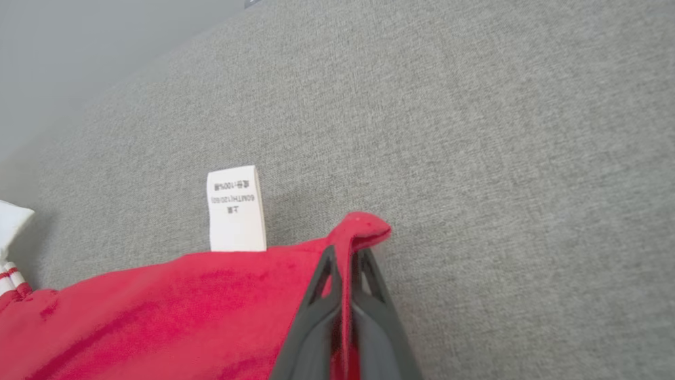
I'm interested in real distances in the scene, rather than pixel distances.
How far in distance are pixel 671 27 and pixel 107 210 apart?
30.2 centimetres

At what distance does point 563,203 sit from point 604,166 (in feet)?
0.061

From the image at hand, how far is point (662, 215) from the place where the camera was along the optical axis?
98 millimetres

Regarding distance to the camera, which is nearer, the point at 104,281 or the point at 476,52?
the point at 476,52

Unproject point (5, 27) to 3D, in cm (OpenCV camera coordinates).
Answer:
(-52.0, -25.5, 52.7)

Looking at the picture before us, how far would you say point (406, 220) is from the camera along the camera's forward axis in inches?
5.09

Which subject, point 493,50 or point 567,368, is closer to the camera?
point 567,368

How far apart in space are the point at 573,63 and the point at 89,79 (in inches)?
29.31

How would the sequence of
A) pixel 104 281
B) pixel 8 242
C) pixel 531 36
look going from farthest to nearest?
pixel 8 242, pixel 104 281, pixel 531 36

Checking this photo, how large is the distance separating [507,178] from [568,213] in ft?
0.075

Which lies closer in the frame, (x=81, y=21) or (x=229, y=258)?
(x=229, y=258)

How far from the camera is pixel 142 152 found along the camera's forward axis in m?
0.231

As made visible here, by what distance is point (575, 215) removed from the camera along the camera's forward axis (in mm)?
107

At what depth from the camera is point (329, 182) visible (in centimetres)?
15.1

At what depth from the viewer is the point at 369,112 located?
0.162 m

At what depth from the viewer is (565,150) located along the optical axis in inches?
4.65

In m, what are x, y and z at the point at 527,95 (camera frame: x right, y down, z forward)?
(0.075, -0.037, 0.134)

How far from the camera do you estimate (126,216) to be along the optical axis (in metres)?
0.204

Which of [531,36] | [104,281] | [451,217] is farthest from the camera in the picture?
[104,281]

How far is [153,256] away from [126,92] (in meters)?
0.199

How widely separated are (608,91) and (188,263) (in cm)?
17.7

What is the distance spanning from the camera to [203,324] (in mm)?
138

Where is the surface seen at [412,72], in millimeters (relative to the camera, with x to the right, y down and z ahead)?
(35, -55, 163)
